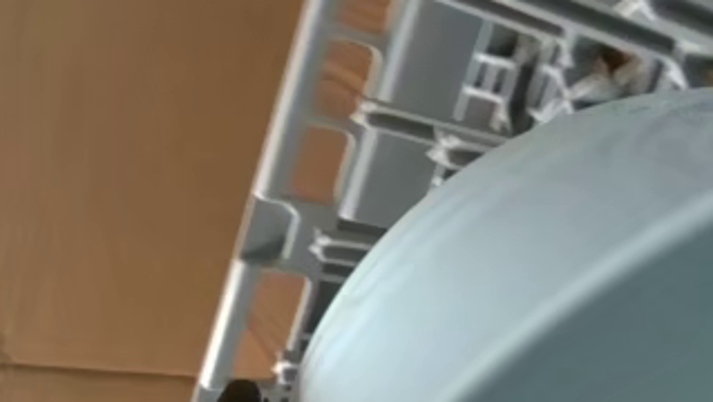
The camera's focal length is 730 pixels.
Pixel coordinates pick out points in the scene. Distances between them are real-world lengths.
| the spot at (231,123) → the spot at (173,103) length | 0.04m |
| the spot at (450,27) z distance from camera | 0.33m |
| the spot at (173,103) depth | 0.49m |
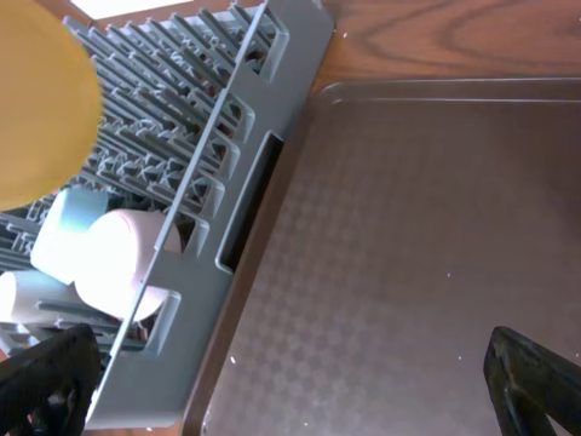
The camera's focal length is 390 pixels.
| the spot at (338,108) → the spot at (33,218) length | 0.54m |
| the spot at (335,326) z distance from camera | 0.33m |
| the spot at (33,218) depth | 0.64m |
